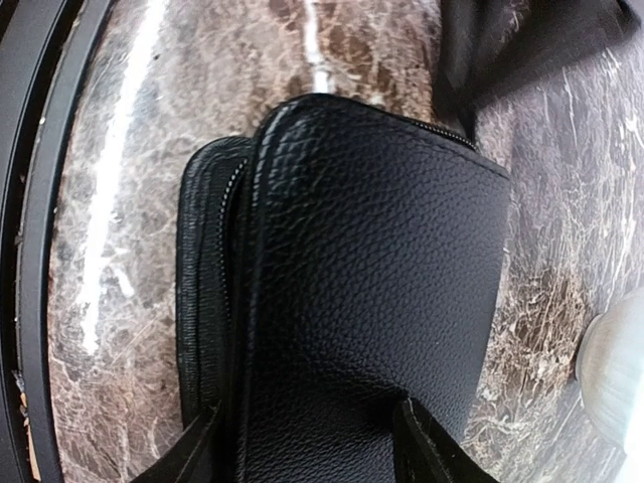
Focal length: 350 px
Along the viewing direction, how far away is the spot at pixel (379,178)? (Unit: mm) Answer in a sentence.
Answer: From where the picture was taken, the spot at pixel (379,178) is about 81 millimeters away.
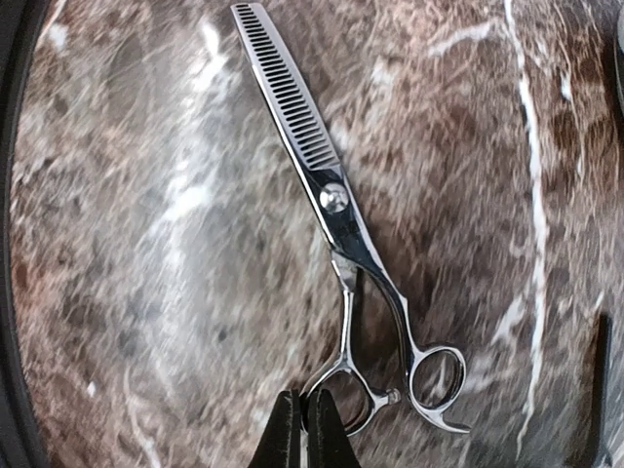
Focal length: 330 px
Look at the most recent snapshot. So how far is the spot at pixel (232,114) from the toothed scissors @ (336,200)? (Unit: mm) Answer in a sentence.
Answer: Taking depth into account, the spot at pixel (232,114) and the toothed scissors @ (336,200) are 42 millimeters apart.
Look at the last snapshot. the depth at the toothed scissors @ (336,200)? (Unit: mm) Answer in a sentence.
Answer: The toothed scissors @ (336,200) appear at a camera distance of 99 millimeters.
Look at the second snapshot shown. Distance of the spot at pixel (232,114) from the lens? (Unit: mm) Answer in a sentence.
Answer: The distance from the camera to the spot at pixel (232,114) comes out to 99 millimeters.
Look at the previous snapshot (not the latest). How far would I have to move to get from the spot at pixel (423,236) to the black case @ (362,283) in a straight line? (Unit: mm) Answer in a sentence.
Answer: The Euclidean distance from the spot at pixel (423,236) to the black case @ (362,283) measures 23 millimeters.
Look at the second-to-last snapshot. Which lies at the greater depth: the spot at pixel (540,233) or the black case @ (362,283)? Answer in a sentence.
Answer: Comparing the black case @ (362,283) and the spot at pixel (540,233), the more distant object is the spot at pixel (540,233).
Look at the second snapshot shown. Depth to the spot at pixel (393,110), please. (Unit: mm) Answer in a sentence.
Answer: Along the camera's viewing axis, the spot at pixel (393,110) is 99 millimeters out.
